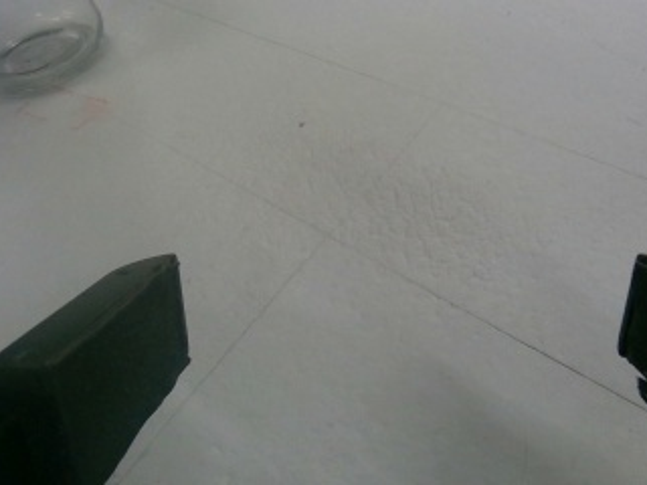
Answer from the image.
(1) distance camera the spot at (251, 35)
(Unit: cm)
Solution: 26.4 cm
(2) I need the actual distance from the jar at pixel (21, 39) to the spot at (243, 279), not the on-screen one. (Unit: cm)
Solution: 24.2 cm
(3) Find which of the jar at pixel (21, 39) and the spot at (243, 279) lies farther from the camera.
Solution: the jar at pixel (21, 39)
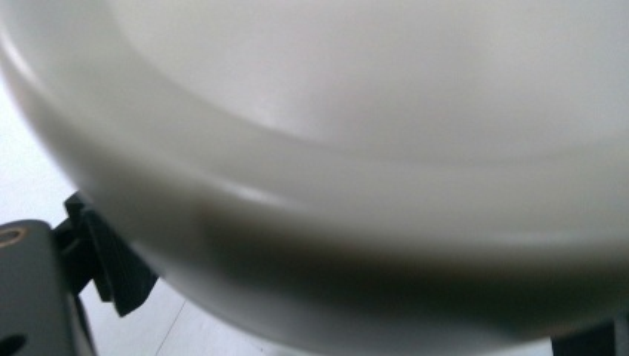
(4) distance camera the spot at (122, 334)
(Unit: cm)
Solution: 17.4 cm
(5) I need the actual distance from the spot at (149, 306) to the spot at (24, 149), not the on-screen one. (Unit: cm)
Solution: 17.9 cm
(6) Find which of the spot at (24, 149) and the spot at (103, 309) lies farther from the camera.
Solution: the spot at (24, 149)
